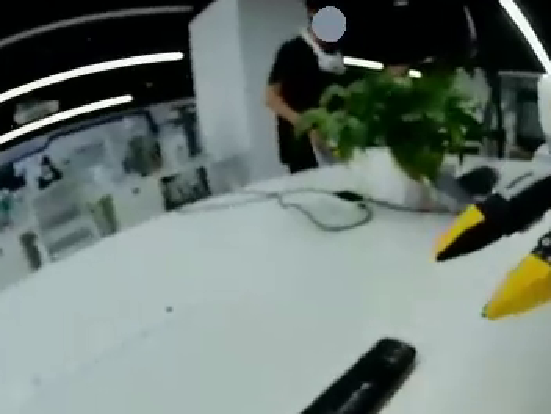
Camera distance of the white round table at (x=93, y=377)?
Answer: 27.9 centimeters.
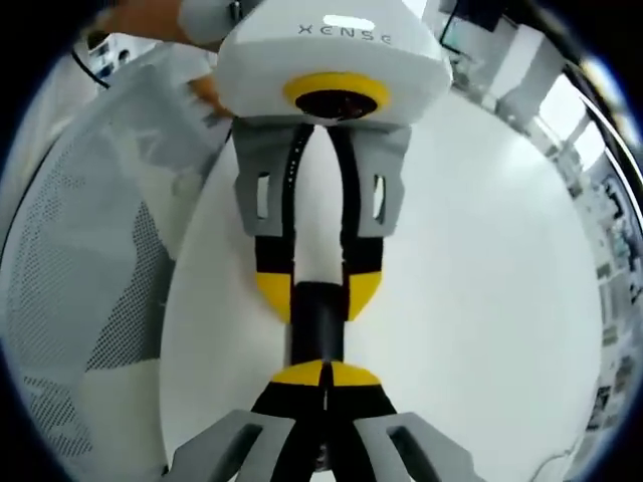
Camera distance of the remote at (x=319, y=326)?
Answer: 14.1 centimeters.
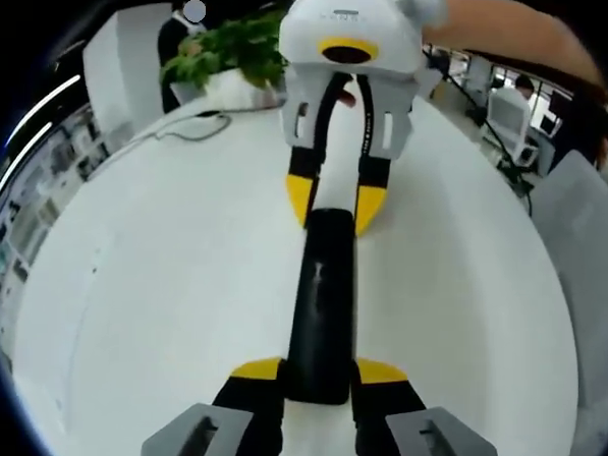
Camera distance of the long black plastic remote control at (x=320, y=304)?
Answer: 11.7 centimeters.
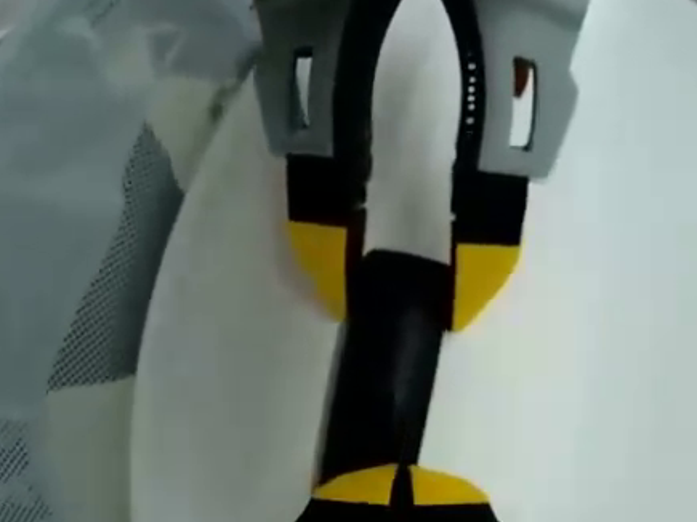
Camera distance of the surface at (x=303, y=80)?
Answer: 19.0 centimeters.
